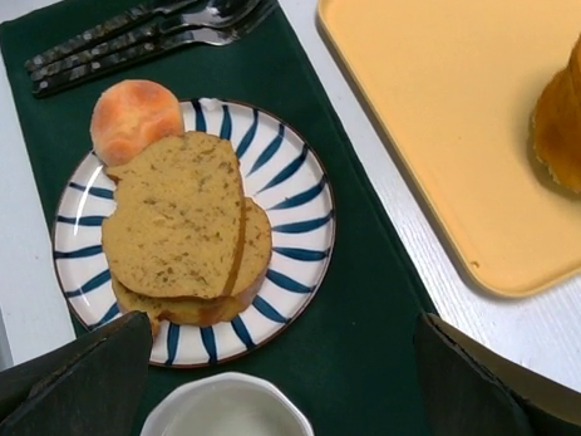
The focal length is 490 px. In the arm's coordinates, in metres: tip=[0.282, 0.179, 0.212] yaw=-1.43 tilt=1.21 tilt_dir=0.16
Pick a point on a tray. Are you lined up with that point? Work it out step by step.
Tray: at (448, 48)
Going straight down, the gripper lands at: (304, 382)
Error right in the image ≈ 0.115 m
Error up in the image ≈ 0.265 m
Image right, in the arm's axes = (cos(yaw), sin(yaw)) = (cos(-1.43), sin(-1.43)) = (0.140, -0.990)
Image up, in the arm's axes = (-sin(yaw), cos(yaw)) = (0.990, 0.140)
Move = error right · image right + error up · image up = 0.115 · (0.140, -0.990) + 0.265 · (0.990, 0.140) = (0.278, -0.077) m
New position = tip + move = (0.282, 0.179) + (0.278, -0.077) = (0.560, 0.102) m
Distance to move = √(0.278² + (-0.077)²) = 0.288 m
Lined up (within 0.02 m)? 0.288 ≥ 0.02, so no
